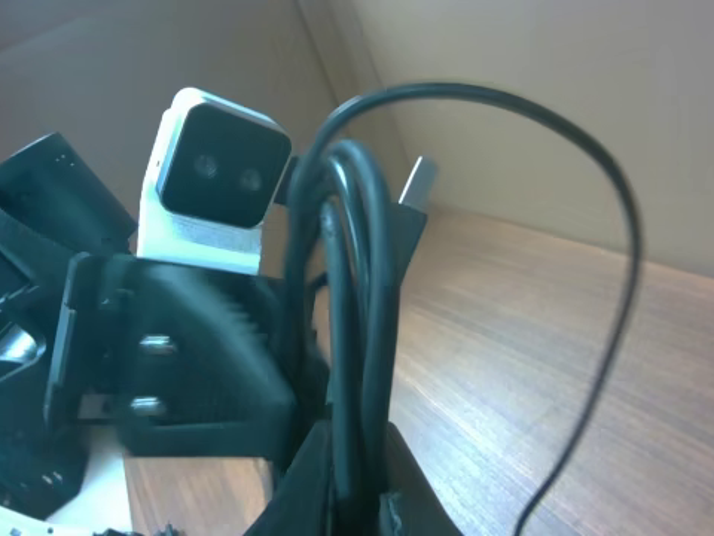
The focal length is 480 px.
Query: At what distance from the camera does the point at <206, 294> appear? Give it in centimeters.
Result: 15.9
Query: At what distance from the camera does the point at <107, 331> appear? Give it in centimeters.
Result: 17.7
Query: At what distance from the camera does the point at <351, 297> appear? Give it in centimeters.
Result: 7.9
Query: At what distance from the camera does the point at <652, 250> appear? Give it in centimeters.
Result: 69.6
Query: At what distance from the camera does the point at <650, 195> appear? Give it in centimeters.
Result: 64.9
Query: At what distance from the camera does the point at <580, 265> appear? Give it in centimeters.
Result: 74.6
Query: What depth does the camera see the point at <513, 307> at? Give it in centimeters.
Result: 72.8
